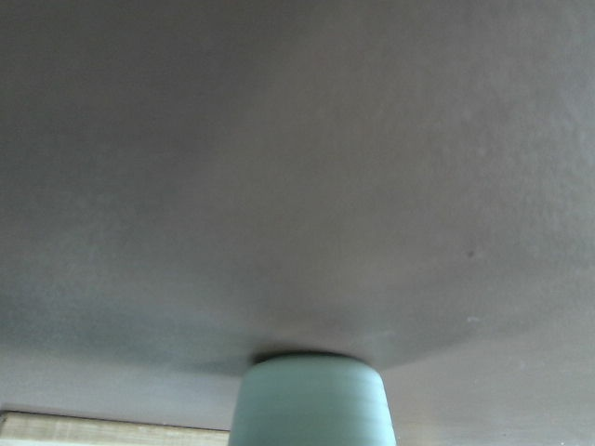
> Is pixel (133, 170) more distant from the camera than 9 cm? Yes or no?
no
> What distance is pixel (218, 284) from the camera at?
0.109 m from the camera.
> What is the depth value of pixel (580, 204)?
About 0.076 m from the camera.
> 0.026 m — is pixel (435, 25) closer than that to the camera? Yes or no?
no
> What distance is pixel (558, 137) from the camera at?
Roughly 0.062 m.
